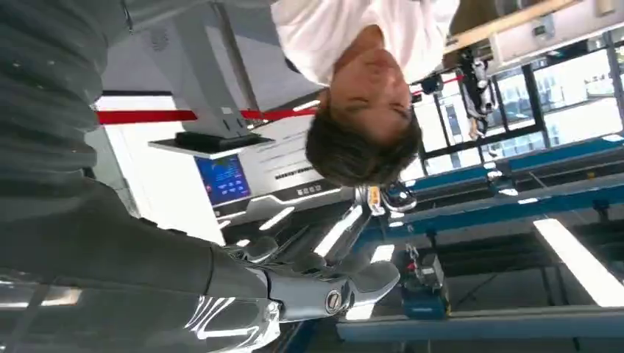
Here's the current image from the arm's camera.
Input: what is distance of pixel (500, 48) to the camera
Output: Estimated at 2378 millimetres.
